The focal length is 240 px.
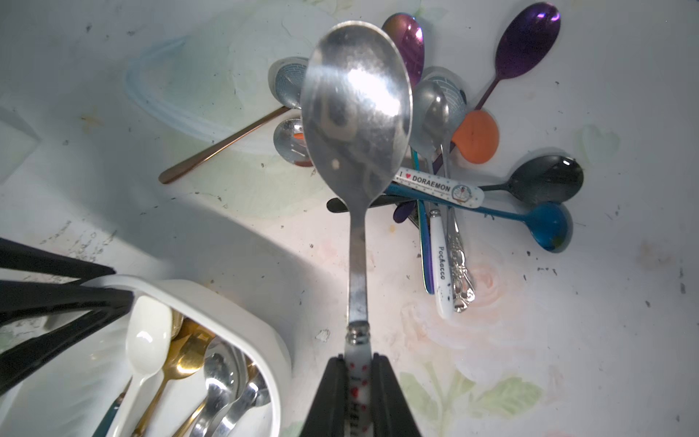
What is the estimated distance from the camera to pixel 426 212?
0.21 m

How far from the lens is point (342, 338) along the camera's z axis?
0.21m

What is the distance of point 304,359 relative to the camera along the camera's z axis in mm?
215

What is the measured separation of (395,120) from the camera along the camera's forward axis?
105 millimetres

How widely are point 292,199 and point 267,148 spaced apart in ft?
0.16

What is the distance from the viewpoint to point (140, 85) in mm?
232

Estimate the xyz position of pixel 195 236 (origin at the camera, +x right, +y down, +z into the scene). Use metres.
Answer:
(-0.140, 0.013, 0.223)

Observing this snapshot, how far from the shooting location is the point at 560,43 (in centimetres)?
22.4

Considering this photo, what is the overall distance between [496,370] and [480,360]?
0.02 m

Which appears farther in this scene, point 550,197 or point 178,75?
point 178,75

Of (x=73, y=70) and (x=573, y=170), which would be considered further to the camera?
(x=73, y=70)

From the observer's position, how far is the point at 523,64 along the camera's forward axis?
216 mm

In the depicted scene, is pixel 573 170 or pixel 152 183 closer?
pixel 573 170

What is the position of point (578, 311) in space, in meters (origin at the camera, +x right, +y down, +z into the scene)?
(0.199, 0.072, 0.212)

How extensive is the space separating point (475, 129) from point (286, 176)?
166mm

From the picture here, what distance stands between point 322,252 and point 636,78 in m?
0.32

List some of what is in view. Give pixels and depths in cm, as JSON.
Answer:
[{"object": "spoon", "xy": [358, 114], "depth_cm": 10.5}]

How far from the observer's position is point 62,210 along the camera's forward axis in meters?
0.23
